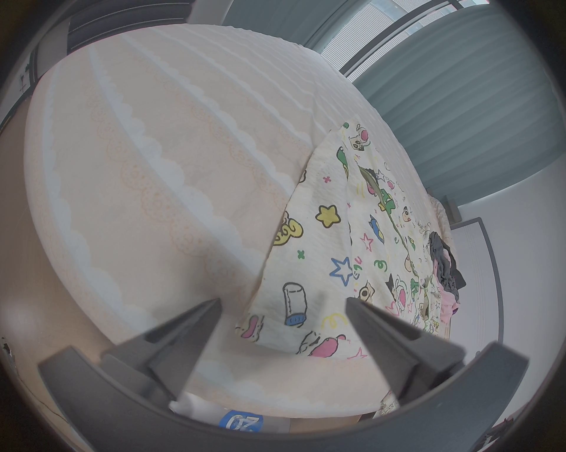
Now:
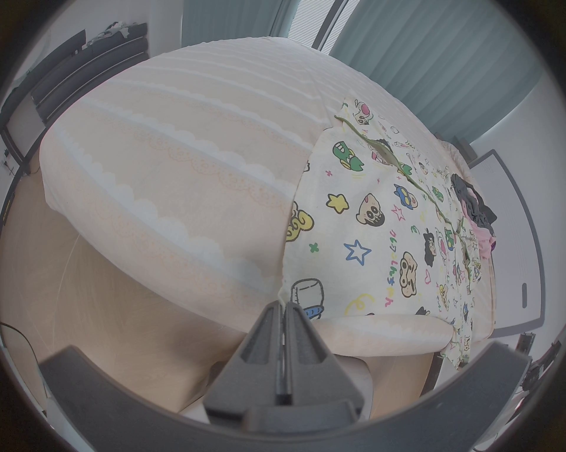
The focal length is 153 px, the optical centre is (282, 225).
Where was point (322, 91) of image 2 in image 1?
[320, 107]
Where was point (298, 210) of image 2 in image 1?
moved
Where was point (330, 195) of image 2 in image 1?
moved
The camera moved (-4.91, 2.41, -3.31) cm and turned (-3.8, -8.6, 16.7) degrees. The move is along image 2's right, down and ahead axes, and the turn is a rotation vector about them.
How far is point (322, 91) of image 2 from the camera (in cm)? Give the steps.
Match in image 1: (320, 107)
Lens distortion: too large to triangulate
Estimated depth ≈ 26.1 cm
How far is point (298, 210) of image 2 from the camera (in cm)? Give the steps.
Match in image 1: it moved, so can't triangulate
Estimated depth ≈ 12.7 cm
